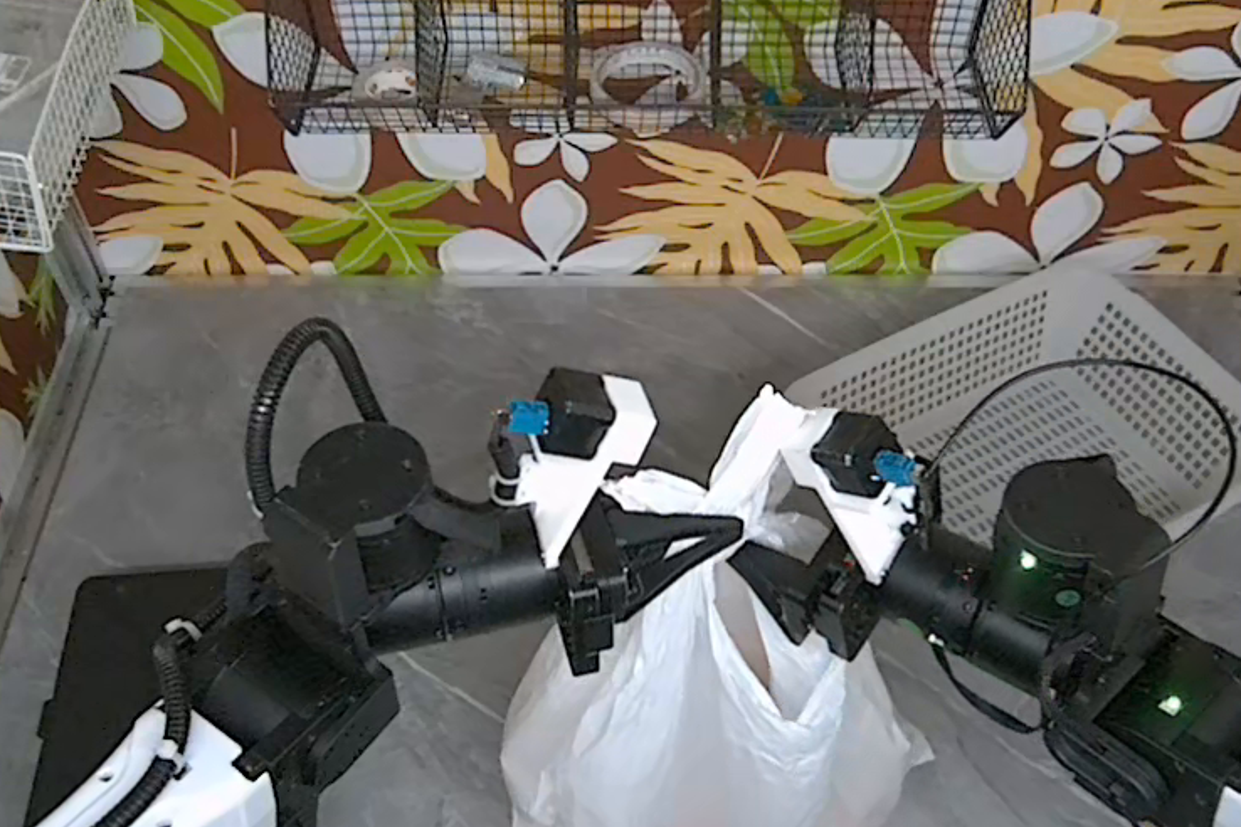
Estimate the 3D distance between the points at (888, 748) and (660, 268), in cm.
63.3
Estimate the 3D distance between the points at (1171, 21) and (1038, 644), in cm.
68.0
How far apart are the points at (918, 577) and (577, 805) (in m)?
0.247
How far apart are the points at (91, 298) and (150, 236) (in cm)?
9.5
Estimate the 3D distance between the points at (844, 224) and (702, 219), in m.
0.141
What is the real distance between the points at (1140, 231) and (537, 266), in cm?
61.0
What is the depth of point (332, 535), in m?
0.505
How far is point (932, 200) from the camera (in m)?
1.205
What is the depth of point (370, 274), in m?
1.272
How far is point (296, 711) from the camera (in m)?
0.530
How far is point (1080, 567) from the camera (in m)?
0.528
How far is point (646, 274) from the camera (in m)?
1.270
